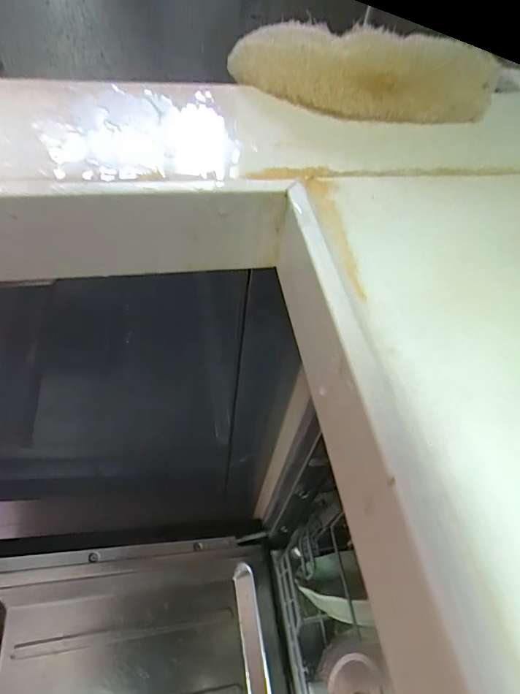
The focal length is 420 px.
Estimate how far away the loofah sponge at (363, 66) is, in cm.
25.3
